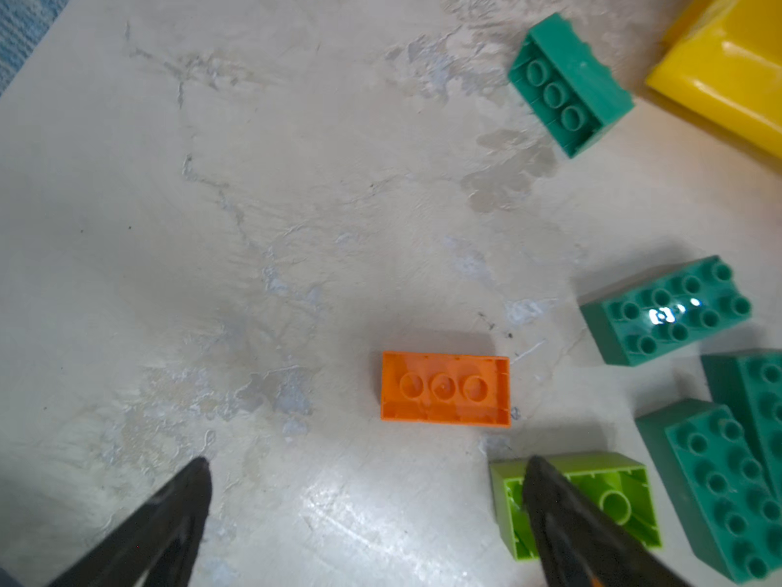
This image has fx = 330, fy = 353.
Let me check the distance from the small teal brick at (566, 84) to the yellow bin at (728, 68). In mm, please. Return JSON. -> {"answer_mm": 69}
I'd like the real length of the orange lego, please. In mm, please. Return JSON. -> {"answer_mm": 64}
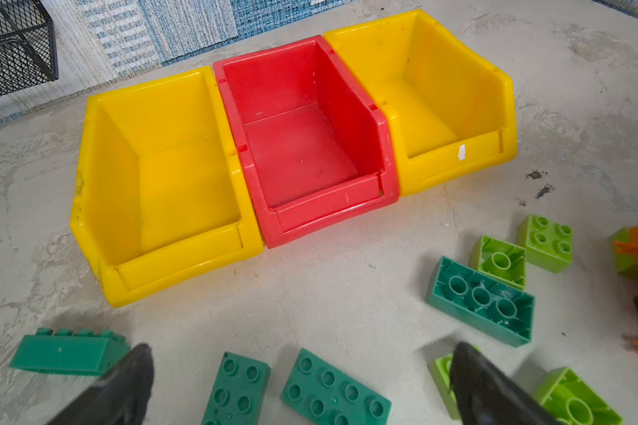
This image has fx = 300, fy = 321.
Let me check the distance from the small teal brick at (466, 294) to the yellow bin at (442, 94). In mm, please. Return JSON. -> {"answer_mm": 206}
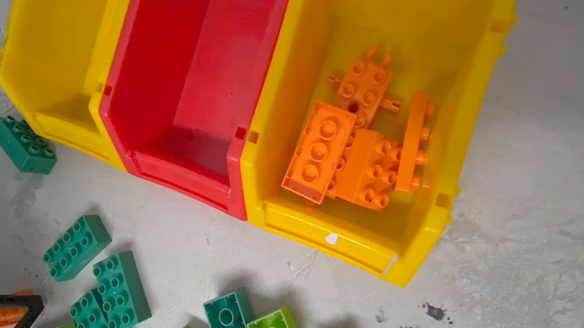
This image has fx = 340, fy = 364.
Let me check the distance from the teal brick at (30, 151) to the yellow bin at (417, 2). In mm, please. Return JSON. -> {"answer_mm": 368}
